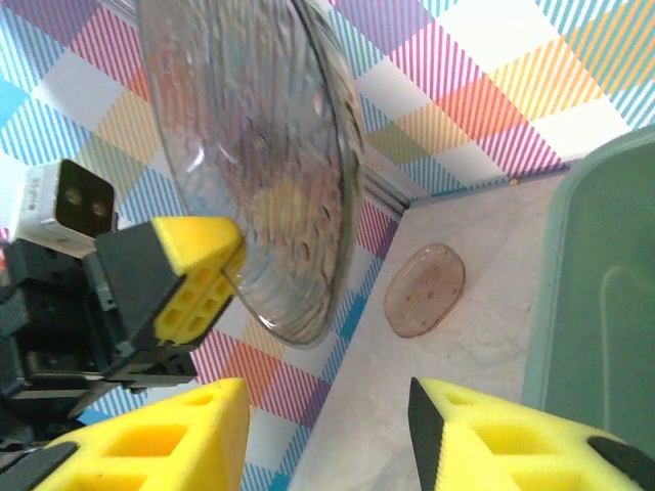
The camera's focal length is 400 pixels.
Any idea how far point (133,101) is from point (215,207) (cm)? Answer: Roughly 50.5 centimeters.
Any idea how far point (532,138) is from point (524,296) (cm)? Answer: Roughly 20.7 centimeters.
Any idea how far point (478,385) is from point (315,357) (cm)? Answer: Roughly 35.0 centimeters.
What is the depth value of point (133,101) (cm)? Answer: Roughly 61.3 centimeters.
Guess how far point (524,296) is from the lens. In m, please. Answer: Roughly 0.464 meters.
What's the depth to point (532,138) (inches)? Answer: Roughly 20.3 inches.
